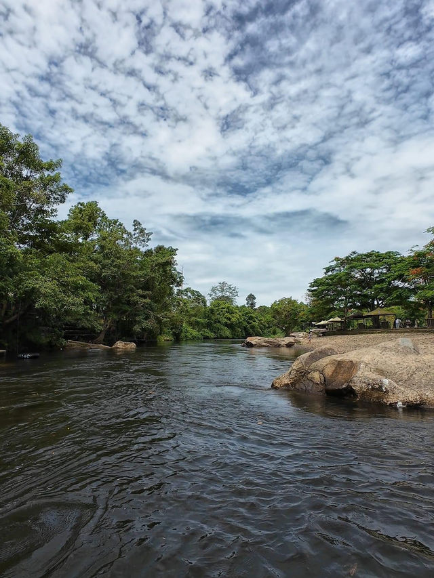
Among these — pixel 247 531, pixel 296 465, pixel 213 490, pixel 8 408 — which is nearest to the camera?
pixel 247 531

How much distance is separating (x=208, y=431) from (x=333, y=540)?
306cm

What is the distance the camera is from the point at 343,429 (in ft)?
18.0

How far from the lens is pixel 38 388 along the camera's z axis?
29.5ft

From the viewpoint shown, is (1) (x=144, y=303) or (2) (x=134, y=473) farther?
(1) (x=144, y=303)

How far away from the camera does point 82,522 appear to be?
2.81 m

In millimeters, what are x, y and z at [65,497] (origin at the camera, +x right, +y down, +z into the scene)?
(-1581, 2172, 3248)

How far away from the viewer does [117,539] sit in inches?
102

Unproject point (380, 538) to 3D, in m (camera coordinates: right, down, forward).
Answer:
(1.35, 2.06, 2.57)

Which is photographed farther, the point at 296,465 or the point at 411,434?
the point at 411,434

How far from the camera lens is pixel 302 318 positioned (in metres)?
56.9

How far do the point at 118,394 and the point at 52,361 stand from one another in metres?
10.2

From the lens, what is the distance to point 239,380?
11.2 metres

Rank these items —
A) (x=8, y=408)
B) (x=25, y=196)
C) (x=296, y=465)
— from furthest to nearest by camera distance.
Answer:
(x=25, y=196) > (x=8, y=408) > (x=296, y=465)

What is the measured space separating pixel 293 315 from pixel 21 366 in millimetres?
56510

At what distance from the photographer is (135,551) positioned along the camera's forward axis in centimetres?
243

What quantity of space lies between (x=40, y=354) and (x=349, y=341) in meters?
25.6

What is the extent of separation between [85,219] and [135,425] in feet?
110

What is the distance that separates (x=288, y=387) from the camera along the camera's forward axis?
30.8ft

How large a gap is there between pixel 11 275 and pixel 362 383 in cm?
1806

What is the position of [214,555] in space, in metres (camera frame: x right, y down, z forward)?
(-0.02, 2.06, 2.40)

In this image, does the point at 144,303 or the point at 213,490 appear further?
the point at 144,303

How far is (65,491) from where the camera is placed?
336 cm
